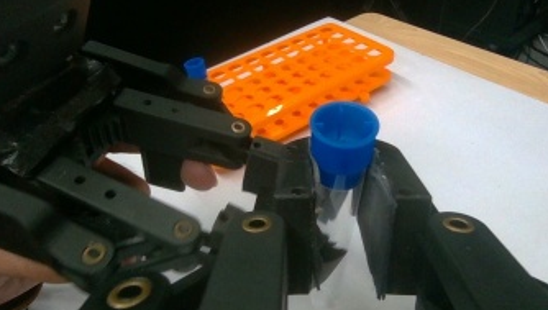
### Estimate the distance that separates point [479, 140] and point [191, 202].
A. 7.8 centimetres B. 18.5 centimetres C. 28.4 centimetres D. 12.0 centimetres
C

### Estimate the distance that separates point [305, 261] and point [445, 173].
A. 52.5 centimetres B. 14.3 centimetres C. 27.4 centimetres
C

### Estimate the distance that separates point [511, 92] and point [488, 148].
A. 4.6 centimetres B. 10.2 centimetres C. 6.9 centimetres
B

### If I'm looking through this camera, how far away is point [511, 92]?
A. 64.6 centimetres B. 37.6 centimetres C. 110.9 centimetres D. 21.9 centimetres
B

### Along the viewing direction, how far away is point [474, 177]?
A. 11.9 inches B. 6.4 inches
A

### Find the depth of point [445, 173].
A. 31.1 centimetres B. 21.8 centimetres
A

